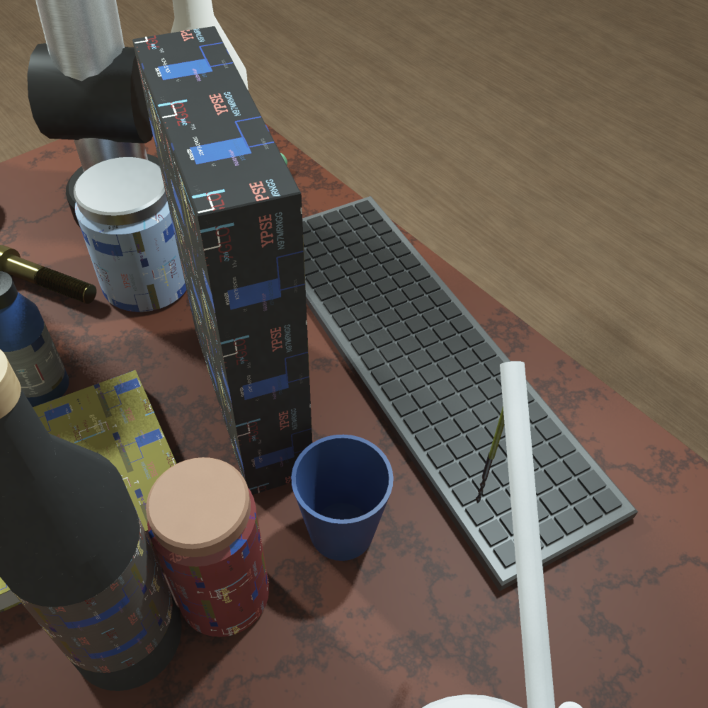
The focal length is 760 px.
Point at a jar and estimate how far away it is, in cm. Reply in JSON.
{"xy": [129, 233], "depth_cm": 65.3}
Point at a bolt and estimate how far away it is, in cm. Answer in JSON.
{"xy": [45, 276], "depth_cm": 73.1}
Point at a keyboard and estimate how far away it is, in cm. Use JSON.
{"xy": [447, 389], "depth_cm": 65.9}
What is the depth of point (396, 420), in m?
0.641
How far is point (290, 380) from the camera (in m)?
0.515
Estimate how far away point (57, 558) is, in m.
0.367
